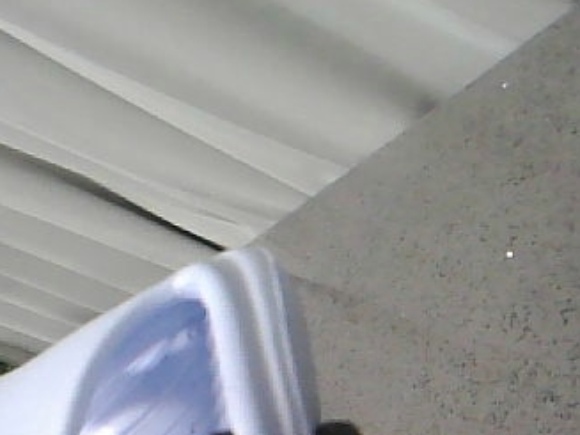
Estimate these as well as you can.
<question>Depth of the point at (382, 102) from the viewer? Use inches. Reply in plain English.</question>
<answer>The depth is 28.3 inches.</answer>
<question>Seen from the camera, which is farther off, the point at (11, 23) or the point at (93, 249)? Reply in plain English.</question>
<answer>I'd go with the point at (93, 249).</answer>
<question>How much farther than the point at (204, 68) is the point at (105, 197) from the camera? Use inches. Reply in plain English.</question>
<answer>The point at (105, 197) is 14.3 inches farther back.</answer>
